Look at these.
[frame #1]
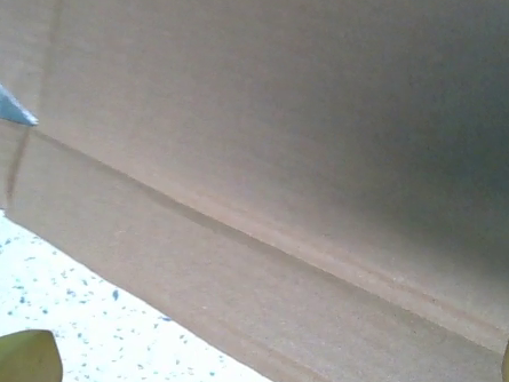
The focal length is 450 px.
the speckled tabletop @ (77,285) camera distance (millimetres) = 212
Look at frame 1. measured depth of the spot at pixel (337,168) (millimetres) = 153
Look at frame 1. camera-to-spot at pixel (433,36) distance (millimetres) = 136
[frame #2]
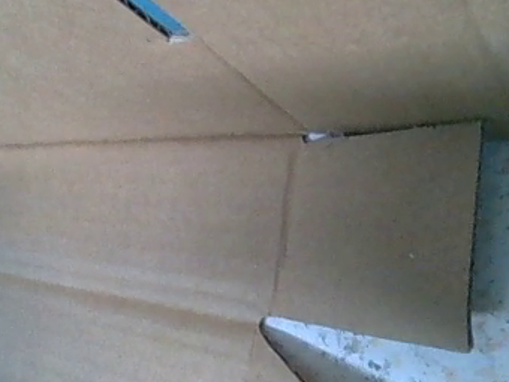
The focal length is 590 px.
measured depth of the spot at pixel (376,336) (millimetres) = 133
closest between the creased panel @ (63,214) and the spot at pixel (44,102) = spot at pixel (44,102)
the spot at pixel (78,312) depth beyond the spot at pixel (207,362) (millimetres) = 29
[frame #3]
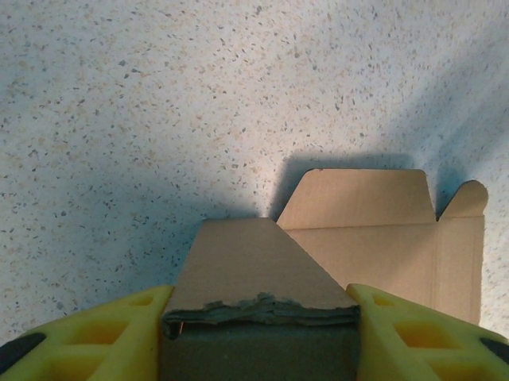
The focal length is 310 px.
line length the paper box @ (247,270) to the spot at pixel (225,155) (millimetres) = 140
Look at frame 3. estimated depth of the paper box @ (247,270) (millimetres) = 103
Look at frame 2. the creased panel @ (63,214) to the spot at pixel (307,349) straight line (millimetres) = 101
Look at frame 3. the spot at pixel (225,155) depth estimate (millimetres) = 232
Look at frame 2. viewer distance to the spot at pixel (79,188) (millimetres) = 196
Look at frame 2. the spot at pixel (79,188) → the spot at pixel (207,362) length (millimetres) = 78
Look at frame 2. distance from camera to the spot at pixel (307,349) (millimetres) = 141
